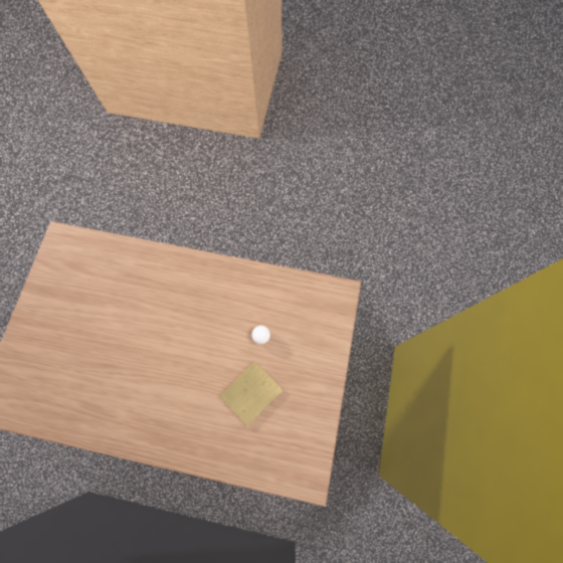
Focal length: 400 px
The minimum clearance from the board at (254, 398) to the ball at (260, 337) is 4 centimetres.
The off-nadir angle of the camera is 17°.
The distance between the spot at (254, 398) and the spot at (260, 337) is 14 centimetres.
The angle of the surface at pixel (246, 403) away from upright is 90°.
